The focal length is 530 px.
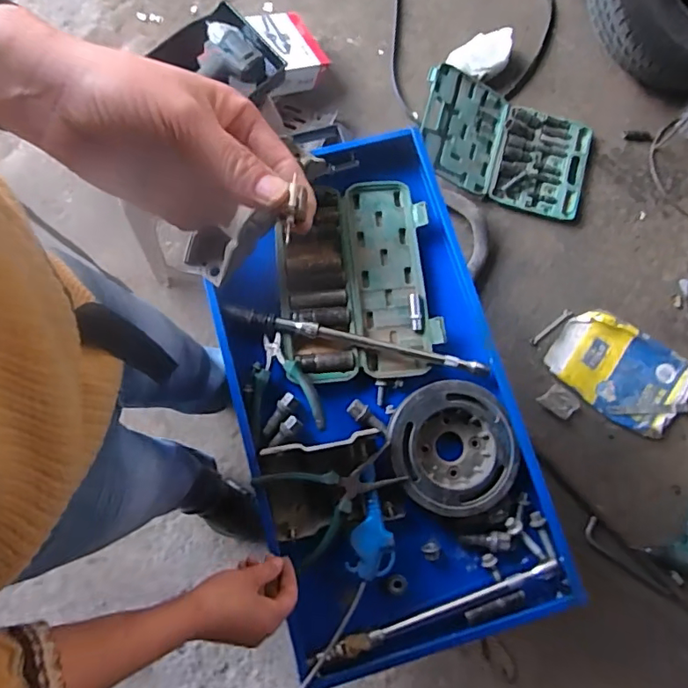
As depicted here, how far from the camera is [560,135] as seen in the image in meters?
1.479

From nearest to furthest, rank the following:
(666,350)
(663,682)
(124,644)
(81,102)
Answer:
1. (81,102)
2. (124,644)
3. (663,682)
4. (666,350)

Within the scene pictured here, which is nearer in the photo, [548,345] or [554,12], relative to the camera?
[548,345]

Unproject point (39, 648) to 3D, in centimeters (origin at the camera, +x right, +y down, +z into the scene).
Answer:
(-22.0, 21.9, 38.2)

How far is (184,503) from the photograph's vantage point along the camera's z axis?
121.0cm

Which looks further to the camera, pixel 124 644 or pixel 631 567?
pixel 631 567

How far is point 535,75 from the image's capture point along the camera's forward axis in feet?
4.975

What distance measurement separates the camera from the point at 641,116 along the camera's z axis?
1.499 meters

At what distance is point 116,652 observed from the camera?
412 millimetres

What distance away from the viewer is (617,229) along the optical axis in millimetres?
1436

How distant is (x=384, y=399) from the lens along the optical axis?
71.0 centimetres

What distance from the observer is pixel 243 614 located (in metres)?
0.488

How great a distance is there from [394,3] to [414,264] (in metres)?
1.286

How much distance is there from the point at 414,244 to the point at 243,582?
0.487 m

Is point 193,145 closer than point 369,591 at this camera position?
Yes

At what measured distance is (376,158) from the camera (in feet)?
2.537

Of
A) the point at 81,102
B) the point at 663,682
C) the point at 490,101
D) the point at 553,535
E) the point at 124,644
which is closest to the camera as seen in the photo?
the point at 81,102

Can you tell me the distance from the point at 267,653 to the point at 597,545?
803 millimetres

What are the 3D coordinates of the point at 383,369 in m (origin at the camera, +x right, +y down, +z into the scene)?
(0.053, 0.035, 0.718)

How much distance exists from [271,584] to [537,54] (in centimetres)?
161.2

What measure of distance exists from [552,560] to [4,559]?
1.892ft

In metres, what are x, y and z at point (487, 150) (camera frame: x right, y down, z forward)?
(0.405, -0.544, 1.479)

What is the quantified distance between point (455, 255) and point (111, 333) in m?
0.487
